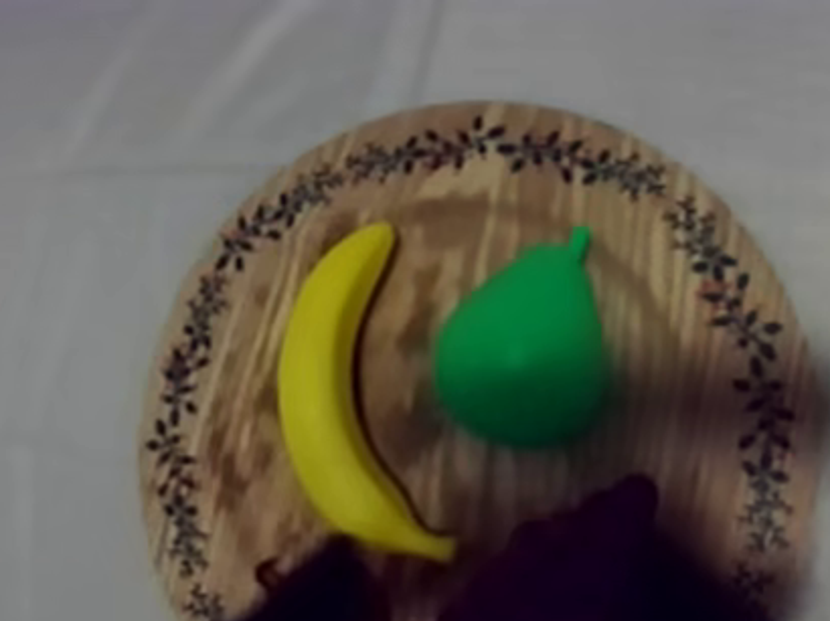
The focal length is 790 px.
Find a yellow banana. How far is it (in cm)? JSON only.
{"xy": [333, 405], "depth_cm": 31.3}
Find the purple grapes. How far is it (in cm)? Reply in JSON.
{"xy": [543, 599], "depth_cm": 26.8}
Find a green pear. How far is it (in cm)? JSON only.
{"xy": [523, 365], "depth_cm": 28.6}
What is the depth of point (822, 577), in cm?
29.7
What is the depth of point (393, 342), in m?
0.34
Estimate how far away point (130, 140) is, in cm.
40.3
